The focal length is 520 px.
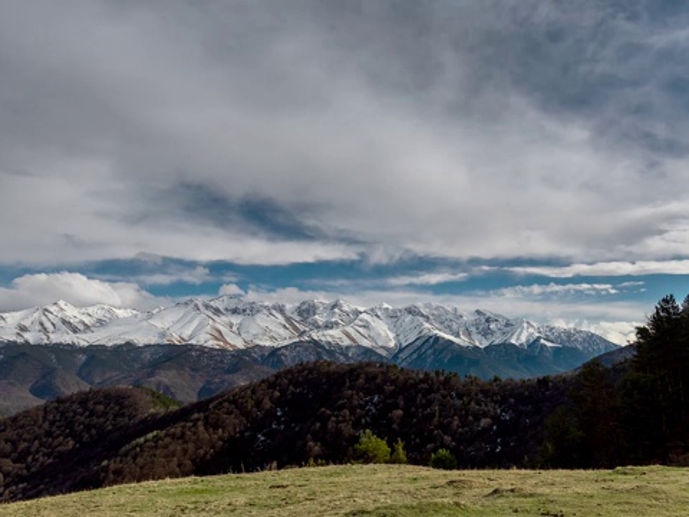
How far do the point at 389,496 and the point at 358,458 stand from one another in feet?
147

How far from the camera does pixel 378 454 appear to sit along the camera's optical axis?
61768mm

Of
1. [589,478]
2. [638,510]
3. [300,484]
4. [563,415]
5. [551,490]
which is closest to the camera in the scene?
[638,510]

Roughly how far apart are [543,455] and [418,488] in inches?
1782

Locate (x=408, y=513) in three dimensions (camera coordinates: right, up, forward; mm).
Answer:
(1830, -7205, 14691)

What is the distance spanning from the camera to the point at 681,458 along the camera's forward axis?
154ft

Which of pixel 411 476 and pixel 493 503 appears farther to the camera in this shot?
pixel 411 476

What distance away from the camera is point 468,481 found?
24.1 metres

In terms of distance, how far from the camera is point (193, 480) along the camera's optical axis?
33589mm

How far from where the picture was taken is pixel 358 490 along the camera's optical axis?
2431 centimetres

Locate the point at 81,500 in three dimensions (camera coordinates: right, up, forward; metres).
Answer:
(-13.91, -12.86, 28.79)

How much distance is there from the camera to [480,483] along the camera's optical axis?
2371cm

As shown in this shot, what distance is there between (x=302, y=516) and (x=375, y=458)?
46.0m

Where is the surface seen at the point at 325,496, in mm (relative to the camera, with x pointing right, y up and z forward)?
(-802, -10389, 22965)

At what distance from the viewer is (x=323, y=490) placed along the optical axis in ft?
82.7

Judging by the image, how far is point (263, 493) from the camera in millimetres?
26091

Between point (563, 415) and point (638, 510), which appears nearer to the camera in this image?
point (638, 510)

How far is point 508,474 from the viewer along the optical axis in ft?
92.4

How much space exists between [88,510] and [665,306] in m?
54.5

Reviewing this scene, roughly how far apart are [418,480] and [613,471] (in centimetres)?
995

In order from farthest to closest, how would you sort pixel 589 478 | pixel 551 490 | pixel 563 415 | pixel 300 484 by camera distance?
pixel 563 415 → pixel 300 484 → pixel 589 478 → pixel 551 490

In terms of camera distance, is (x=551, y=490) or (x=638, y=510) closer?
(x=638, y=510)

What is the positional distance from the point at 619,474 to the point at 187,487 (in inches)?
902
